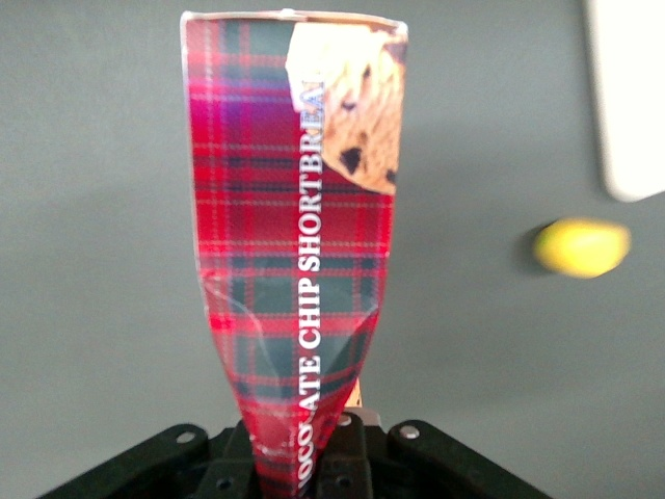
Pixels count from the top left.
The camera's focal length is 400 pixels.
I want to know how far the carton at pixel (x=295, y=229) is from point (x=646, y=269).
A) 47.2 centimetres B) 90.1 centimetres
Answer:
A
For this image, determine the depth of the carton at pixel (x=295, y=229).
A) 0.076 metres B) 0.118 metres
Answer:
A
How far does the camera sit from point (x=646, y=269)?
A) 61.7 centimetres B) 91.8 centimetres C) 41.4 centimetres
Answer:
C
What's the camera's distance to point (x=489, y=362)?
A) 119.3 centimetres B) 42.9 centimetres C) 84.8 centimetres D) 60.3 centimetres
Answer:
B
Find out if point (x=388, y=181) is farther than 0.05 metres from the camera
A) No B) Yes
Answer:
B
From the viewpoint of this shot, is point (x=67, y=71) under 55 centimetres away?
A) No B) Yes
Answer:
B
